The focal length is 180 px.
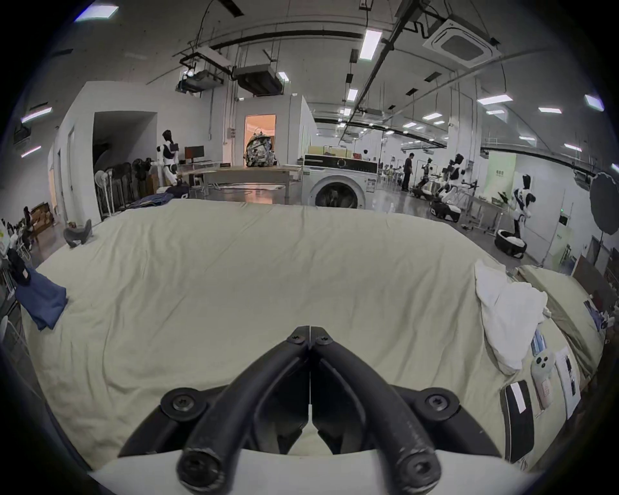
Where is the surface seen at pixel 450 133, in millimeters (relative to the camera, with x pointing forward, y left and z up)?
(4240, -4860, 3942)

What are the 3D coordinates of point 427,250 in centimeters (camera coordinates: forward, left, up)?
(54.0, -39.9, -1.0)

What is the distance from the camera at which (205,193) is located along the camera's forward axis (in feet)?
4.797

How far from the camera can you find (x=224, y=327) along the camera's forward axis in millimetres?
262

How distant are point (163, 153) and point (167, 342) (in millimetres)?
4049

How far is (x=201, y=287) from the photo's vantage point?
1.084ft

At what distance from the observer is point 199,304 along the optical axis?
0.292m

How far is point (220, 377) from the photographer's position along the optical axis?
0.616 feet

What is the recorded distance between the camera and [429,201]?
5267mm

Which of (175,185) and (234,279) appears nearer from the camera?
(234,279)

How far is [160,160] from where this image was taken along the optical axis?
8.379 ft

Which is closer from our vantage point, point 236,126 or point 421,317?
point 421,317

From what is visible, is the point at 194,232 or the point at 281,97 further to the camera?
the point at 281,97

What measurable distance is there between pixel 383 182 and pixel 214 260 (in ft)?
23.719

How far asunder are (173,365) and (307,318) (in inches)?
9.09

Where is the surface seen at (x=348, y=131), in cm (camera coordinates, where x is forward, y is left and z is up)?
(614.5, -150.5, 453.0)

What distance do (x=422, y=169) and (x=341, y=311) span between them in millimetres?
7211

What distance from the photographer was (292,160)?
5.778 metres

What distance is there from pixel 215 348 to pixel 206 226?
19.34 inches

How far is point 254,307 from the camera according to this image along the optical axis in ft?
1.009

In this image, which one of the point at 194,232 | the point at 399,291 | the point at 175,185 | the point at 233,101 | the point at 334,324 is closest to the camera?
the point at 334,324

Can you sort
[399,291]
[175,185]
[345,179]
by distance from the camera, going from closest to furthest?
[399,291]
[345,179]
[175,185]

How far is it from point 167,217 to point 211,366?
2.448 ft
